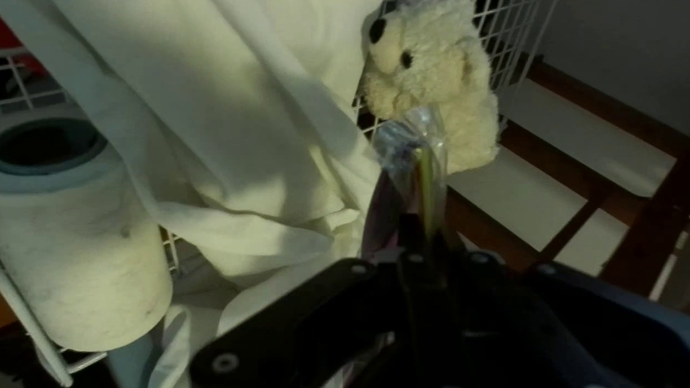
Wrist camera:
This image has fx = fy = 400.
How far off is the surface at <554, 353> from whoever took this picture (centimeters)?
7.8 centimetres
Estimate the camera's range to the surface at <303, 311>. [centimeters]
9.9 centimetres
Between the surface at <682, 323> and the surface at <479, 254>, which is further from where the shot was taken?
the surface at <479, 254>
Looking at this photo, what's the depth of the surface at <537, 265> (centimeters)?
12.2 centimetres
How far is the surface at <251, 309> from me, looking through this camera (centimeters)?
24.5 centimetres
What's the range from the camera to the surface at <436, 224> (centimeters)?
15.1 centimetres
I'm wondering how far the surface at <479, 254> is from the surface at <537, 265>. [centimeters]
1.7 centimetres
